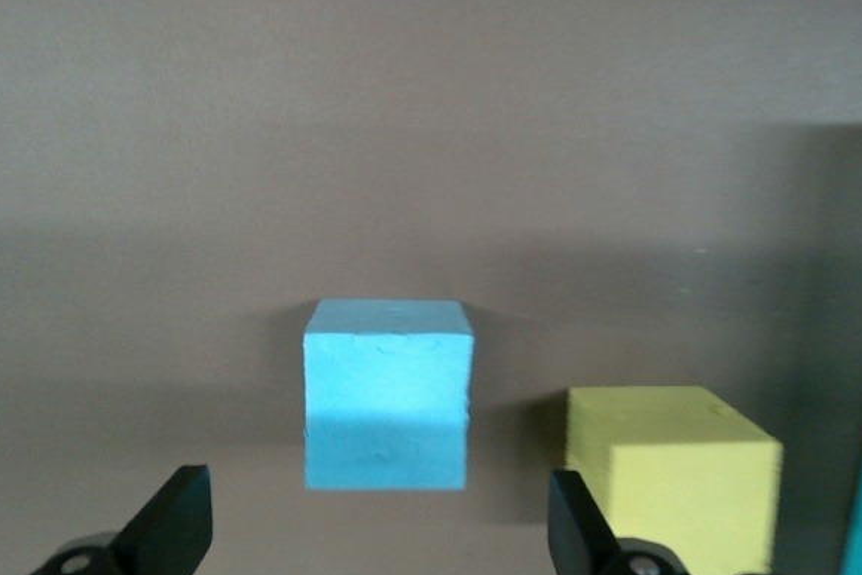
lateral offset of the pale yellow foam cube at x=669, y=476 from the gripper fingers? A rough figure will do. 10 centimetres to the right.
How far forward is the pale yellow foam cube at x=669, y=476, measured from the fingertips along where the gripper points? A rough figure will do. 5 centimetres.
